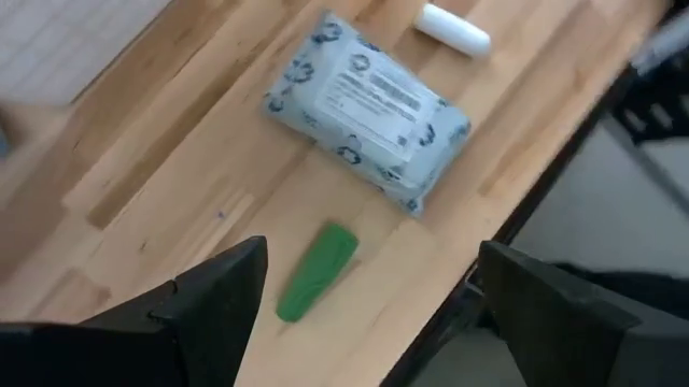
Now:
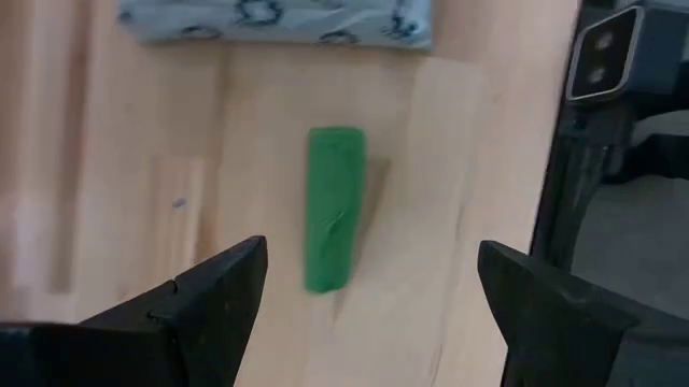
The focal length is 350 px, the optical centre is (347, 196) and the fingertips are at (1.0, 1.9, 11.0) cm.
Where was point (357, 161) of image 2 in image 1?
[345, 253]
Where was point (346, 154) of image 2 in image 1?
[340, 244]
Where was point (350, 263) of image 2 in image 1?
[306, 311]
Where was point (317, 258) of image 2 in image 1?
[293, 299]
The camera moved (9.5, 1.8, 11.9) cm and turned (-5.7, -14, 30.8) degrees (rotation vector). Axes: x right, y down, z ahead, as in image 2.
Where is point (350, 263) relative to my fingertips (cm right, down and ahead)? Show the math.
Match in image 1: (306, 311)
Lens distortion: small
With the camera's turn undone = (306, 311) rotated by (5.7, 14, -30.8) degrees = (443, 259)
Disparity in x = 443 - 350 = 93 px
Pixels from centre = 443 - 347 = 96 px
Depth = (focal length · move right - pixels from centre · move ahead) / disparity = (350 · 9.5 - 96 · 11.9) / 93 = (3325 - 1142.4) / 93 = 2182.6 / 93 = 23.5 cm
Right of the camera = (x - centre x) · depth / focal length = (350 - 347) · 23.5 / 350 = 0.2 cm
Down from the camera = (y - centre y) · depth / focal length = (263 - 196) · 23.5 / 350 = 4.5 cm
From the fingertips = (right, down, depth) - fingertips = (0.2, 4.5, 23.5) - (1.0, 1.9, 11.0) = (-0.8, 2.6, 12.5) cm
Would closing now pinch that exact spot? no
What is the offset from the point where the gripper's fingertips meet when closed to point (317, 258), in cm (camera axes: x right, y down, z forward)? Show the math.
Match in image 1: (293, 299)
Lens distortion: small
With the camera's turn undone = (293, 299) rotated by (5.7, 14, -30.8) degrees = (426, 255)
Disparity in x = 426 - 317 = 109 px
Pixels from centre = 426 - 347 = 79 px
Depth = (focal length · move right - pixels from centre · move ahead) / disparity = (350 · 9.5 - 79 · 11.9) / 109 = (3325 - 940.1) / 109 = 2384.9 / 109 = 21.9 cm
Right of the camera = (x - centre x) · depth / focal length = (317 - 347) · 21.9 / 350 = -1.9 cm
Down from the camera = (y - centre y) · depth / focal length = (258 - 196) · 21.9 / 350 = 3.9 cm
From the fingertips = (right, down, depth) - fingertips = (-1.9, 3.9, 21.9) - (1.0, 1.9, 11.0) = (-2.9, 2.0, 10.9) cm
Would closing now pinch that exact spot? no
